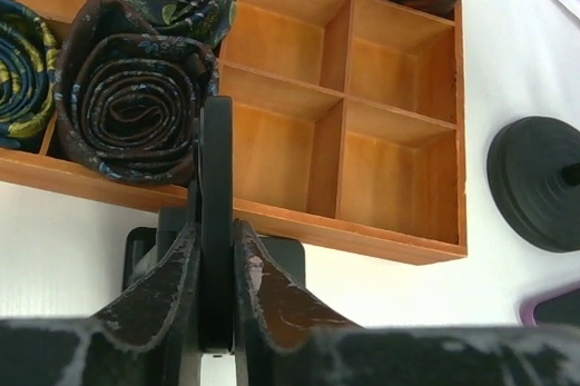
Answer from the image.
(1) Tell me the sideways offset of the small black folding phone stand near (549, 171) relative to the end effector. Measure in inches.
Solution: My estimate is 10.1 in to the right.
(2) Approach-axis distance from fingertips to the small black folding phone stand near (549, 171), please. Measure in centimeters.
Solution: 15.5 cm along the approach axis.
